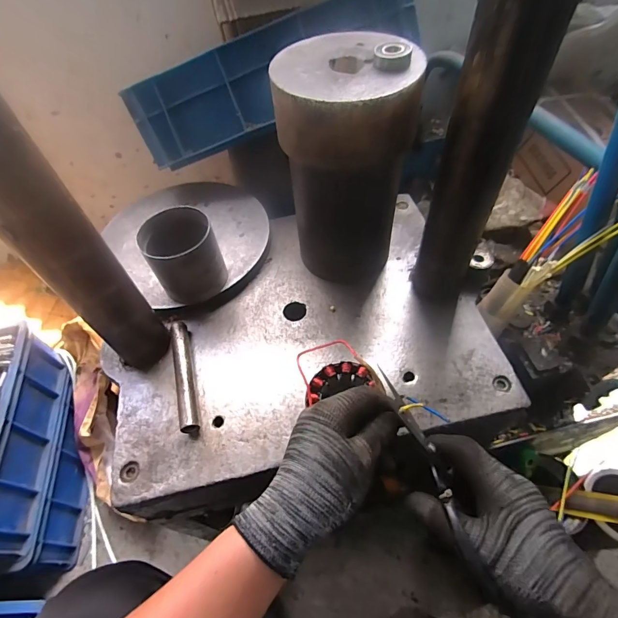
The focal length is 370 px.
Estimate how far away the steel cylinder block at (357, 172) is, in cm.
45.4
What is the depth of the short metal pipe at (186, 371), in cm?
45.2
